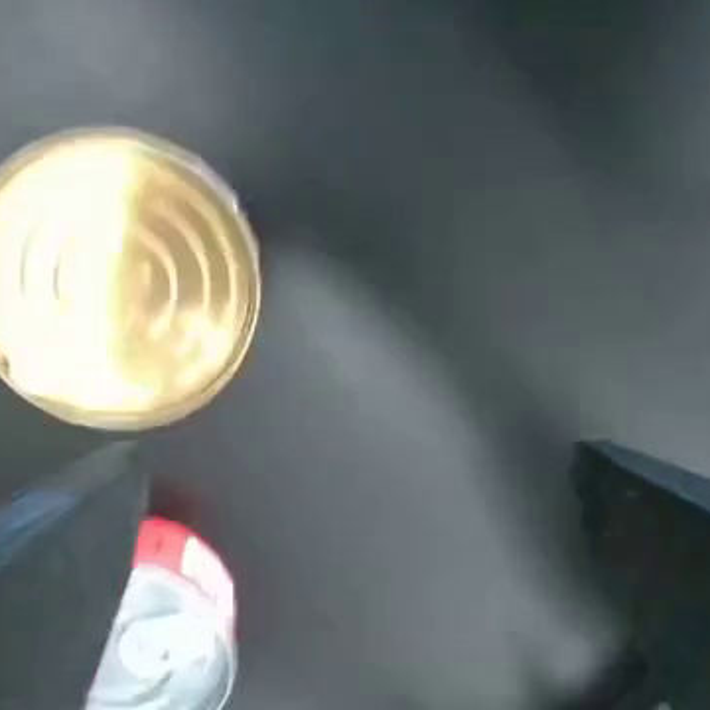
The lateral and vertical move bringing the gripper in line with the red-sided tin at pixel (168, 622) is 0.060 meters to the left and 0.117 meters down.
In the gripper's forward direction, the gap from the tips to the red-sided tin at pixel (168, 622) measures 0.088 meters.
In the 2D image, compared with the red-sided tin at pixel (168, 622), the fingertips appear higher.
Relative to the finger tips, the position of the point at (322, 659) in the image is lower.
